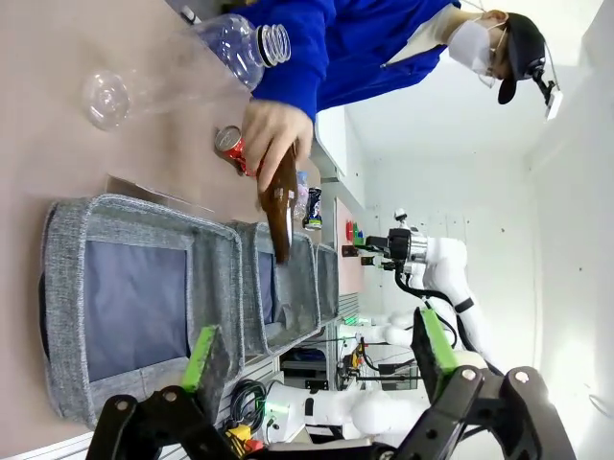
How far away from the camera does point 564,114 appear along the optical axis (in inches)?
82.46

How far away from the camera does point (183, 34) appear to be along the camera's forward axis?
282 mm

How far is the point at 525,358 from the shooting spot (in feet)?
9.34

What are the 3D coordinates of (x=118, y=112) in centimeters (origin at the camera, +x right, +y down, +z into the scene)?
(-23.4, -15.2, 36.9)

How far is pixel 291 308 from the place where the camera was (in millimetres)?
794

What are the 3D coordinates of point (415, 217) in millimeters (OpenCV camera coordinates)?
(1115, -187, 3455)

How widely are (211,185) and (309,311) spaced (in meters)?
0.37

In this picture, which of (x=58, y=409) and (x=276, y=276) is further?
(x=276, y=276)

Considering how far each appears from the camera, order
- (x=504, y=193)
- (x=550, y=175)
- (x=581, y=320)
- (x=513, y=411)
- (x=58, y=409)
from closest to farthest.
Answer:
(x=513, y=411) < (x=58, y=409) < (x=581, y=320) < (x=550, y=175) < (x=504, y=193)

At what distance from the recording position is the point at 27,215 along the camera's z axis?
9.90 inches

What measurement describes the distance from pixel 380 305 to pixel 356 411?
2563 mm

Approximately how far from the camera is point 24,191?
9.75 inches

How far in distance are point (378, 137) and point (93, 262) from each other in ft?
10.29

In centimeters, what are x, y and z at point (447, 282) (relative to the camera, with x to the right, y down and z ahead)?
(39.3, 13.2, 91.7)

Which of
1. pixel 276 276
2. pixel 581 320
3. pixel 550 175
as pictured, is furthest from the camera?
pixel 550 175

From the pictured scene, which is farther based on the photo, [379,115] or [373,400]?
[379,115]

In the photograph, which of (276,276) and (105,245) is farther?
(276,276)

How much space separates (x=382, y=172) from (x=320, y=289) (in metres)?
2.73

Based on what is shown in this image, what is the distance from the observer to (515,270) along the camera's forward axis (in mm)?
2985

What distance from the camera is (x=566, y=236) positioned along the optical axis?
229.5cm

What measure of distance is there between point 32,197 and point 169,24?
1.158 ft

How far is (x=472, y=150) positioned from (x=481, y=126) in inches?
18.59

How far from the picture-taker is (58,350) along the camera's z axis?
234mm
